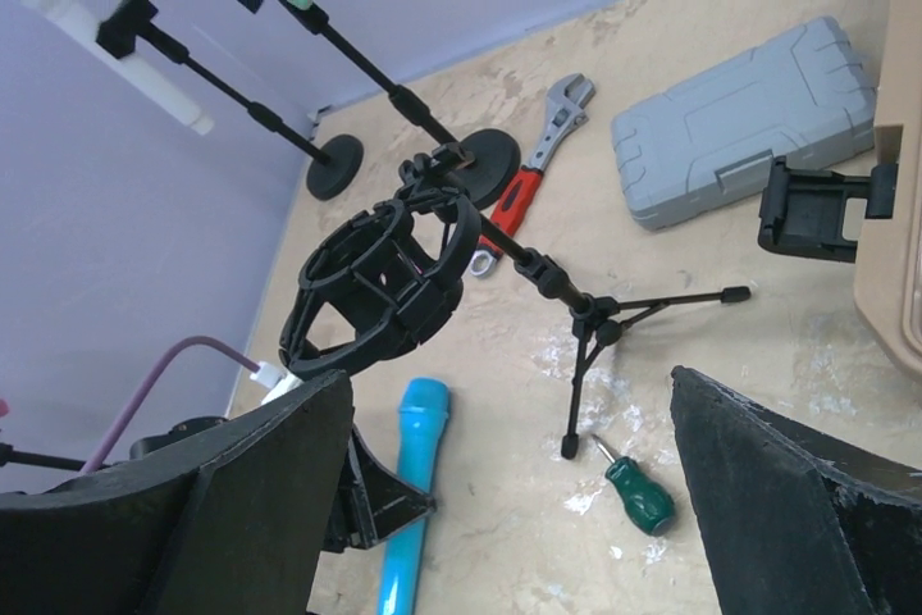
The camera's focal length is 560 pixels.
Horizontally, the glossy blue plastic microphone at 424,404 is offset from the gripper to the left.
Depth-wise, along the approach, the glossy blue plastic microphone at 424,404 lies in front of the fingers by 21.9 cm.
